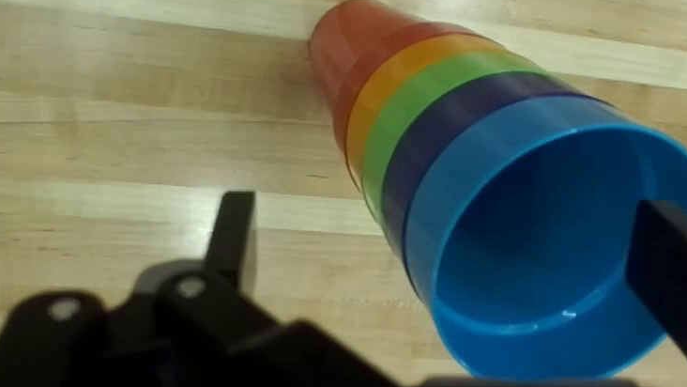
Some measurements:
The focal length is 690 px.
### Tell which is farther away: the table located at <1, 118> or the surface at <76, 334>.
table located at <1, 118>

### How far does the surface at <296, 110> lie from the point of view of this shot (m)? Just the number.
0.438

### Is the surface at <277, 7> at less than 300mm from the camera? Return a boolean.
False

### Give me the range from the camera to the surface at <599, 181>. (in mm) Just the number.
251

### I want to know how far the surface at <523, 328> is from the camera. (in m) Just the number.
0.244

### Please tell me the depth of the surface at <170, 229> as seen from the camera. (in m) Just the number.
0.455

